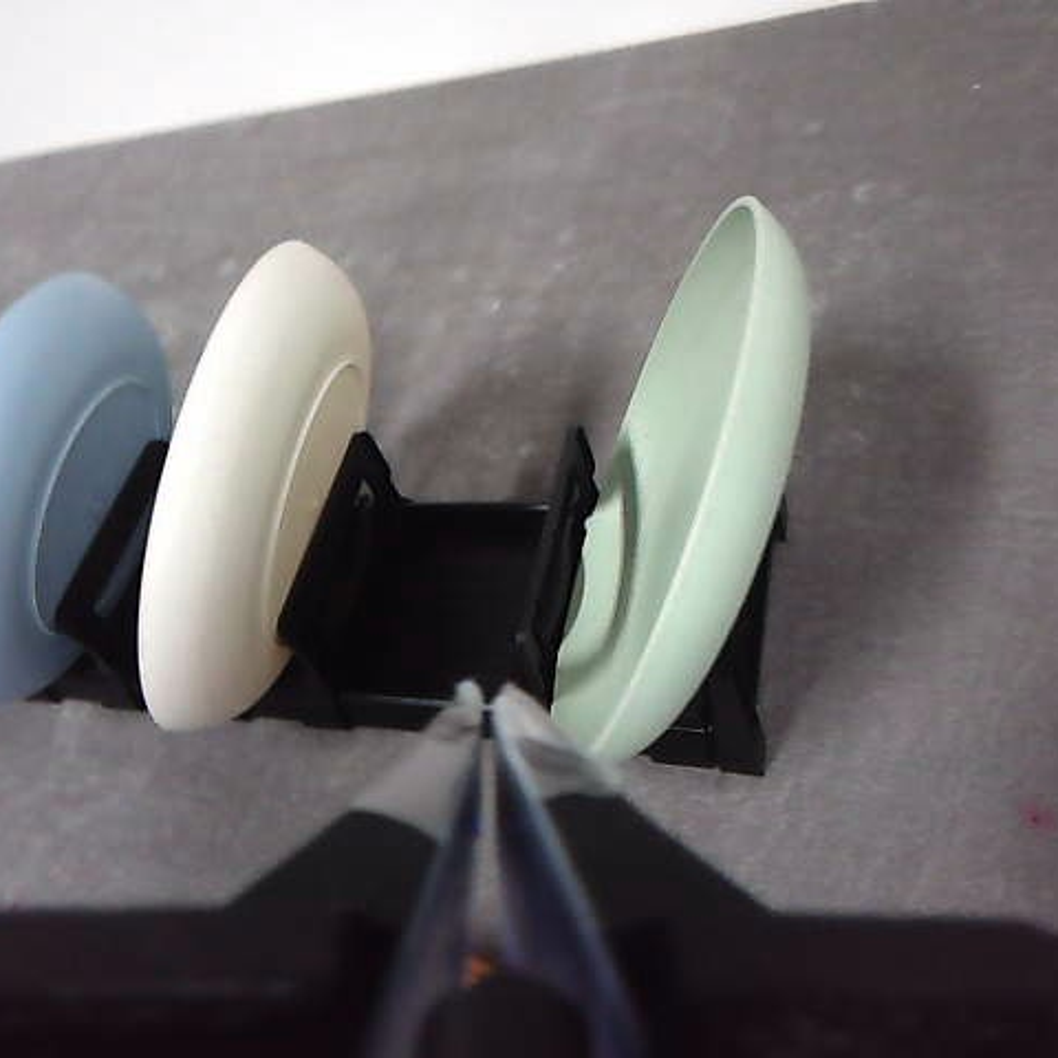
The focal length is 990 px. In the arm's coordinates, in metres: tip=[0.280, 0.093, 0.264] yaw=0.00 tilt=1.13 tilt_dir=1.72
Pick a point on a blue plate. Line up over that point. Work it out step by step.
Blue plate: pixel (62, 395)
Going straight down, the gripper lands: below the image
Error right in the image ≈ -0.202 m
Error up in the image ≈ 0.237 m
Image right, in the arm's axes = (cos(yaw), sin(yaw)) = (cos(0.00), sin(0.00)) = (1.000, 0.000)
Image up, in the arm's axes = (-sin(yaw), cos(yaw)) = (0.000, 1.000)
Move = error right × image right + error up × image up = -0.202 × (1.000, 0.000) + 0.237 × (0.000, 1.000) = (-0.202, 0.237) m
Target = tip + move = (0.280, 0.093) + (-0.202, 0.237) = (0.078, 0.330) m
Length of the move = √((-0.202)² + 0.237²) = 0.311 m
Lined up already (within 0.02 m)? 0.311 ≥ 0.02, so no
